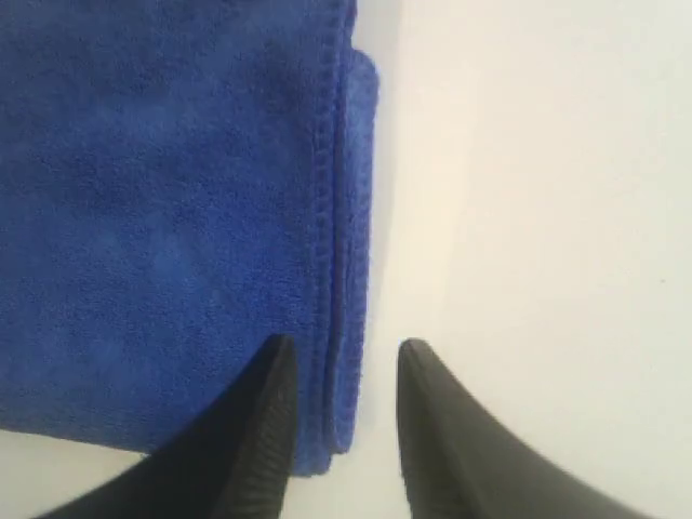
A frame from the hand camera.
Would moving the gripper 20 cm in its pointing direction leave it still before the towel near (163, 216)?
No
Work out how far left or right the towel near (163, 216) is from the claw.
Left by 5.8 cm
